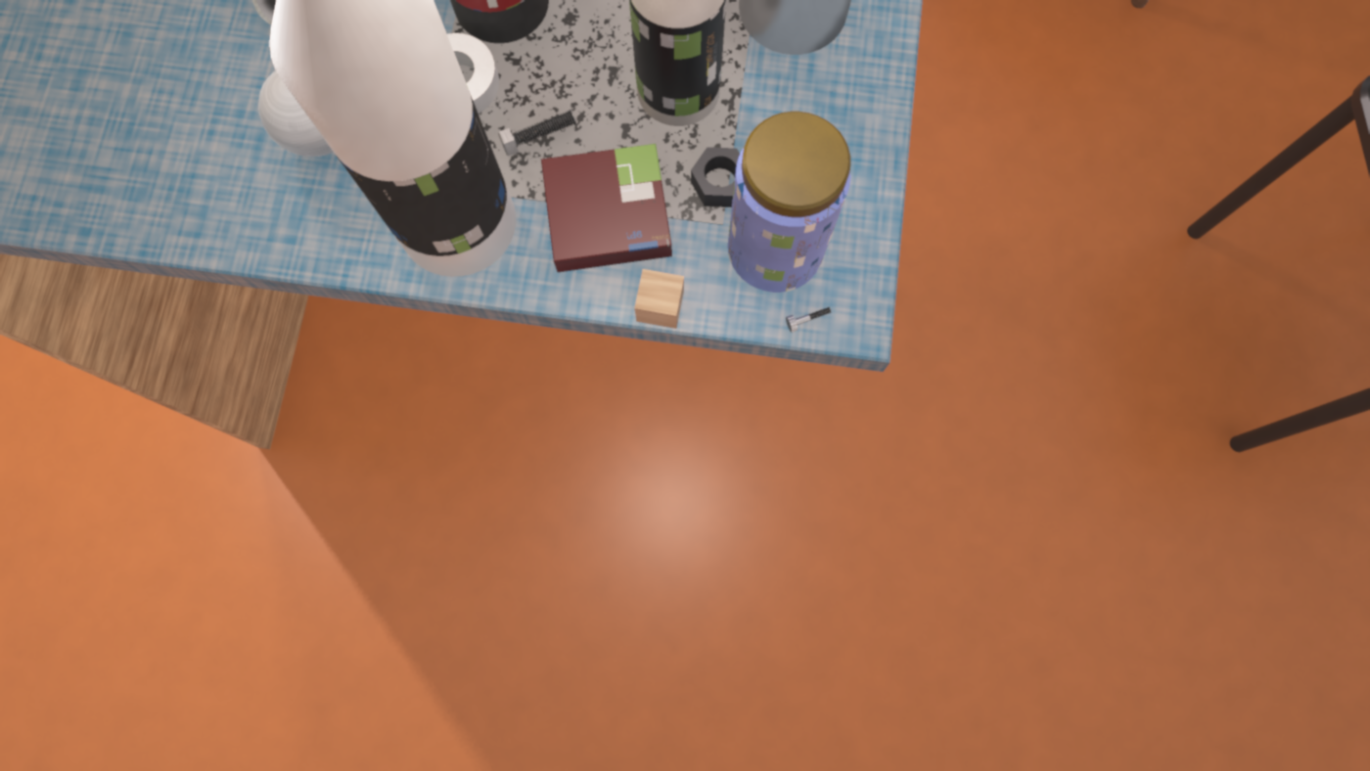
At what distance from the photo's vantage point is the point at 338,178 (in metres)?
0.733

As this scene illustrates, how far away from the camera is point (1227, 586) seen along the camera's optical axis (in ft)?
5.069

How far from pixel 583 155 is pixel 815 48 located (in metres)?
0.205

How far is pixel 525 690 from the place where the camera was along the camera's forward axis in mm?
1504

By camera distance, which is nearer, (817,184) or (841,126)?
(817,184)

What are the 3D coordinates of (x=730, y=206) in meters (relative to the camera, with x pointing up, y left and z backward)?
(0.134, -0.034, -0.725)

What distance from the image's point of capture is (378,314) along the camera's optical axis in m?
1.657

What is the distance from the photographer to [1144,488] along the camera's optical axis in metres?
1.584

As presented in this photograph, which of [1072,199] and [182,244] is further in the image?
[1072,199]

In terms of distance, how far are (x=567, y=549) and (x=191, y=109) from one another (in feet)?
3.150

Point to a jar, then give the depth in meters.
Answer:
(787, 200), 0.574 meters

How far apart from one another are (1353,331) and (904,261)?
30.38 inches

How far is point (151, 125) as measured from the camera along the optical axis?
0.744 metres

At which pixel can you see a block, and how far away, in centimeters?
(660, 298), 67.8 centimeters

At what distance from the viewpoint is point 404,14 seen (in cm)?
47.6

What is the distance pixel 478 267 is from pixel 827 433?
3.260 ft

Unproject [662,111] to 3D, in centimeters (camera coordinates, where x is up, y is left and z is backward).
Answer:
(20.6, 1.7, -72.6)

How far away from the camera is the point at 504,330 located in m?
1.650
